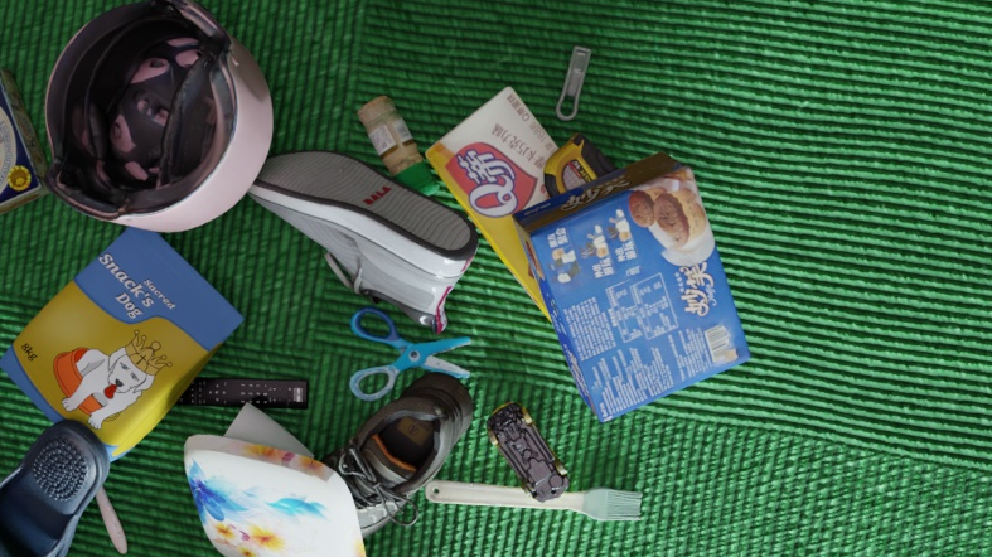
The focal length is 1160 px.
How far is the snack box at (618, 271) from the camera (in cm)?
106.5
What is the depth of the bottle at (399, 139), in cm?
117.4
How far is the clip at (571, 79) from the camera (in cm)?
115.0
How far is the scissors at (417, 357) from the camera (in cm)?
118.7
